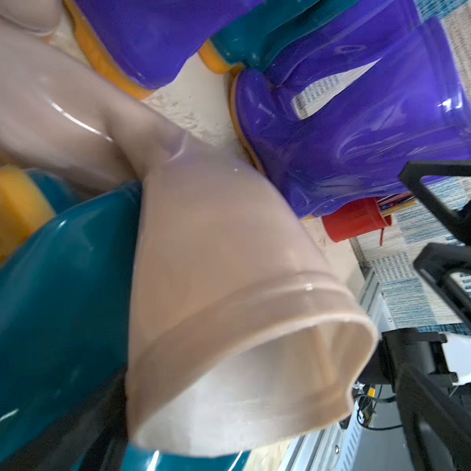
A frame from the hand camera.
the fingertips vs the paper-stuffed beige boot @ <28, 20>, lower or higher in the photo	lower
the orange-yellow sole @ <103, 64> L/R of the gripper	left
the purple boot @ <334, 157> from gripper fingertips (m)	0.283
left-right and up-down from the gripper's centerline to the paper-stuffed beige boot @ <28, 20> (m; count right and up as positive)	-0.175, 0.128
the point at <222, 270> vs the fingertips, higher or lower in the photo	higher
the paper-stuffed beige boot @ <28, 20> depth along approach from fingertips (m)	0.170
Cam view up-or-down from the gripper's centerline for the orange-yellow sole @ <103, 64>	up
